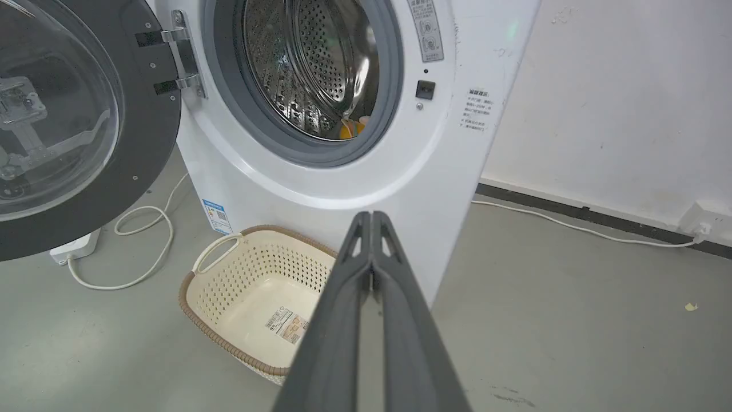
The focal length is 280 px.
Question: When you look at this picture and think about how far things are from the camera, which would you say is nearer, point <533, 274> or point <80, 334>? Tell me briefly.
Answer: Point <80, 334>, by the look of it.

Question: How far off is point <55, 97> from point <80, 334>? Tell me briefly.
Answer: About 51.2cm, straight-line.

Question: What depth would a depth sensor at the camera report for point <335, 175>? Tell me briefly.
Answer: Close to 50.5cm.

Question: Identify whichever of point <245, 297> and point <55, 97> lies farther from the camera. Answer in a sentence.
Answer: Point <245, 297> is further.

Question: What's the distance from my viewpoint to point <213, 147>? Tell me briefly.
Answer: Around 56.5cm.

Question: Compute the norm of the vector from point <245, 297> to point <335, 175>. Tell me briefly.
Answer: Approximately 36.8cm.

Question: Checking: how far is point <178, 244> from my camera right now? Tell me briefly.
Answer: Approximately 77.3cm.

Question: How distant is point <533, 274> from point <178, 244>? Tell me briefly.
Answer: Roughly 96.7cm.

